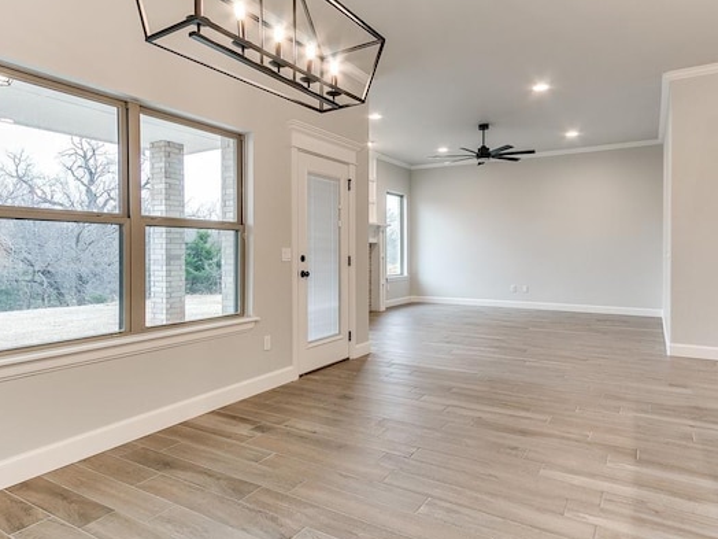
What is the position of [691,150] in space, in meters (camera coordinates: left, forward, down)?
(-3.44, 4.74, -1.23)

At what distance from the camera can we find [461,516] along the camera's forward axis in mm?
2043

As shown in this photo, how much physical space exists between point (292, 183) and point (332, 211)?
697mm

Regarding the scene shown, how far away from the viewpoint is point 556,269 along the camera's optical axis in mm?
8669

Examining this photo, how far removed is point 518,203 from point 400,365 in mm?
5490

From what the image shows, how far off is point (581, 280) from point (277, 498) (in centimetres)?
773

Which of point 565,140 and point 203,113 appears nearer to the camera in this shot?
point 203,113

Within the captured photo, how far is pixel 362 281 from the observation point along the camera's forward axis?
515cm

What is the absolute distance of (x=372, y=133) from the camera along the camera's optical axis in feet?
24.4

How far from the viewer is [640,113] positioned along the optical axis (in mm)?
6183

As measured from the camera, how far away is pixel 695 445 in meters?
2.74

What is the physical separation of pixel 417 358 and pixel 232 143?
2863 millimetres

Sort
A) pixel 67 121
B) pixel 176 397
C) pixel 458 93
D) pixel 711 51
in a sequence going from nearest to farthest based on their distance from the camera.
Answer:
1. pixel 67 121
2. pixel 176 397
3. pixel 711 51
4. pixel 458 93

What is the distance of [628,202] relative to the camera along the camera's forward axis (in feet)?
26.2

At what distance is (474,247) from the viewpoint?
9421 millimetres

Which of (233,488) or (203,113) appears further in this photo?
(203,113)

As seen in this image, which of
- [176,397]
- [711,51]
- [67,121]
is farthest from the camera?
[711,51]

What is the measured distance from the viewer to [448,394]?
3.76 m

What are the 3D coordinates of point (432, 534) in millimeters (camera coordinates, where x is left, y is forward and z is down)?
(-301, 1917, 1080)

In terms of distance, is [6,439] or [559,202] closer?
[6,439]

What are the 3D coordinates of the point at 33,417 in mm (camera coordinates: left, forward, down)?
(1654, 2415, 752)

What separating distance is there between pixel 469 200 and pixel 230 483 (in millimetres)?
8024

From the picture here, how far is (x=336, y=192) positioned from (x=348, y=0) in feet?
5.79
